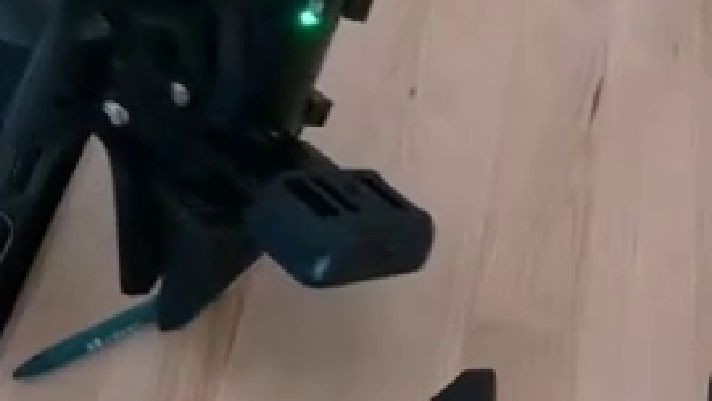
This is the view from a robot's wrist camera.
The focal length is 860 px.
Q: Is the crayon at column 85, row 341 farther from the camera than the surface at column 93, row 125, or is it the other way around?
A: the crayon at column 85, row 341
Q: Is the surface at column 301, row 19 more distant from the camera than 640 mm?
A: no
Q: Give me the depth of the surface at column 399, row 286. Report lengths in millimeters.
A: 368 mm
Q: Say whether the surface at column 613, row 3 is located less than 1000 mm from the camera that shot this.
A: yes
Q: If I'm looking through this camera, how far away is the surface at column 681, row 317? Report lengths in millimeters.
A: 342 mm
